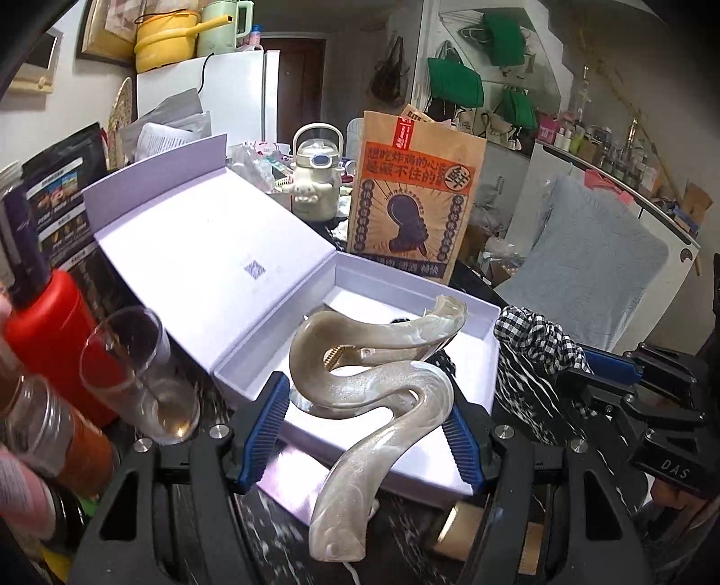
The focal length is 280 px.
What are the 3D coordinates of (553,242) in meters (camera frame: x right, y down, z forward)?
(0.605, -0.192, 0.689)

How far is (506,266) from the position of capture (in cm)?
147.4

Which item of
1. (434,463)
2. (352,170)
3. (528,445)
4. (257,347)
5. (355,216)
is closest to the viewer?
(528,445)

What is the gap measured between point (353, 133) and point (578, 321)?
0.924 m

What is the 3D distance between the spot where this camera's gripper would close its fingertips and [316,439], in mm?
84

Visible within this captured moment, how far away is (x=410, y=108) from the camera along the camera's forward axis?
281mm

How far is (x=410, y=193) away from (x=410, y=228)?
0.046 metres

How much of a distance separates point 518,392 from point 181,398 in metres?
0.351

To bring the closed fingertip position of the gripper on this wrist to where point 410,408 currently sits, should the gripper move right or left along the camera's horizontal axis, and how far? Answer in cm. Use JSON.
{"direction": "right", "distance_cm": 1.9}

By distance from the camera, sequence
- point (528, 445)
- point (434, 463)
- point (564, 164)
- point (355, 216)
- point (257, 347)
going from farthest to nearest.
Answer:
1. point (564, 164)
2. point (355, 216)
3. point (257, 347)
4. point (434, 463)
5. point (528, 445)

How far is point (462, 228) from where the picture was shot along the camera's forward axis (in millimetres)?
338

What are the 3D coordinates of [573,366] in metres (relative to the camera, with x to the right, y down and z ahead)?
(0.123, 0.035, 0.120)

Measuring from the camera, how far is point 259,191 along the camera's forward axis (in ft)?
1.128

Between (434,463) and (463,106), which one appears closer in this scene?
(434,463)

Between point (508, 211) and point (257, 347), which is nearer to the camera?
point (257, 347)

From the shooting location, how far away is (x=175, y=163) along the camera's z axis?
0.257 metres

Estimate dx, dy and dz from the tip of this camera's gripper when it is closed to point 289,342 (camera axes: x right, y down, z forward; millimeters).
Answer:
(-78, 8, 174)

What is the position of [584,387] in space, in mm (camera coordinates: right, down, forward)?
(126, 46, 111)

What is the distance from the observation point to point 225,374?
8.45 inches

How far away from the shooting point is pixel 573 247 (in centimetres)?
63.8

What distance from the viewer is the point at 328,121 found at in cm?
302.5

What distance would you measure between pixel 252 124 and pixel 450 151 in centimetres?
82.2

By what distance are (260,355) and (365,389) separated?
19.8 cm

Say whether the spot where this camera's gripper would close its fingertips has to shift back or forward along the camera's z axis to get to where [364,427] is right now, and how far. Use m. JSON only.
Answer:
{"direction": "forward", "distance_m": 0.108}

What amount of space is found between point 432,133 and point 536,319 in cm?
24.0

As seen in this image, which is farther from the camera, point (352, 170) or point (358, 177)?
point (352, 170)

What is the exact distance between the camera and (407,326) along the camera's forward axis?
0.367 feet
